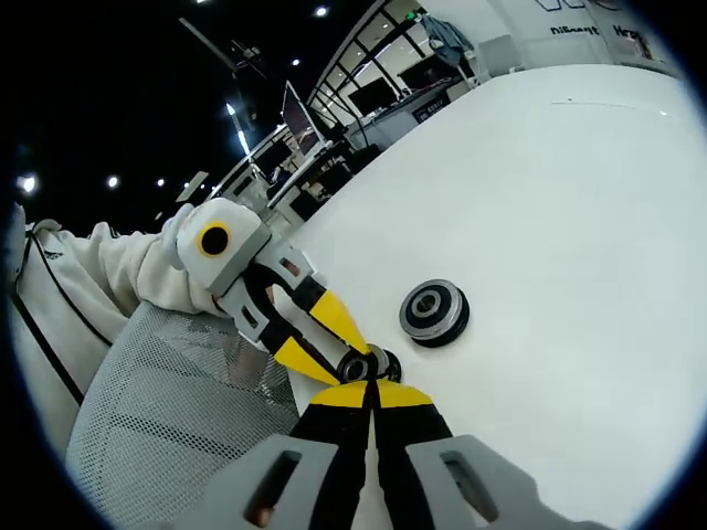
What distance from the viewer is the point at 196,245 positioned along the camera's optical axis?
0.140m

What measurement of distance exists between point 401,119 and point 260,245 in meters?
2.107

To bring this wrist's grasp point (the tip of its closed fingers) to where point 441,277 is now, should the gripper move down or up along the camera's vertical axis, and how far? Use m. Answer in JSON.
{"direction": "up", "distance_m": 0.058}

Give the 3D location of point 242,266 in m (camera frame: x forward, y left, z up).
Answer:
(0.180, 0.104, 0.005)

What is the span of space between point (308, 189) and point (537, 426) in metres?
3.707

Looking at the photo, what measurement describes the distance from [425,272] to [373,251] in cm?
9.1

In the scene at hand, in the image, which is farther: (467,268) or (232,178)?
(232,178)

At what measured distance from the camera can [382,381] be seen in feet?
0.354

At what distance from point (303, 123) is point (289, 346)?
27.75 inches

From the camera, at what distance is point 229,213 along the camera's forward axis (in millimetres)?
152

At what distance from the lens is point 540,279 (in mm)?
114

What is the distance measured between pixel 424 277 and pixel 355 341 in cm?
7.9

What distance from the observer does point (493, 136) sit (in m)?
0.276

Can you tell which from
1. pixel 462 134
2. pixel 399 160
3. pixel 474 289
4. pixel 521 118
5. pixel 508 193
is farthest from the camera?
pixel 399 160

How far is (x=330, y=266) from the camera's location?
30.9 cm

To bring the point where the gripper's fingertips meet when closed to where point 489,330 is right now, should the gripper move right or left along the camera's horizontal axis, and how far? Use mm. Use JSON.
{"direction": "right", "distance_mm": 68}

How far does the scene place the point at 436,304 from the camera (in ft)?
0.437

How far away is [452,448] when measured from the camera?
0.159ft

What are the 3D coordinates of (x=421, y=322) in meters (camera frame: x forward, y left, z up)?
(0.136, -0.034, -0.031)

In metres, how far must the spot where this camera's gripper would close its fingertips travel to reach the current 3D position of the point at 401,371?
0.023

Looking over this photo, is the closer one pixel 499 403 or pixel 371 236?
pixel 499 403

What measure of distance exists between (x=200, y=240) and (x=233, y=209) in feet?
0.114

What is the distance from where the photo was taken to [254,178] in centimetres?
447.2

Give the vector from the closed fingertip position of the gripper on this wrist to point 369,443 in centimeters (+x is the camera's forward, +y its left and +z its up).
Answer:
(-1.2, 0.2, -4.0)

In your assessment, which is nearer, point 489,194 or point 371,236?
point 489,194

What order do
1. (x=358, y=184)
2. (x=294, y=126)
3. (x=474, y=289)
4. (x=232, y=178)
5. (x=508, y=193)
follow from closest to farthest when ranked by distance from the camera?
1. (x=474, y=289)
2. (x=508, y=193)
3. (x=358, y=184)
4. (x=294, y=126)
5. (x=232, y=178)

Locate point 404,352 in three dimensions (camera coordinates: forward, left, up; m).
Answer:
(0.148, -0.026, -0.054)
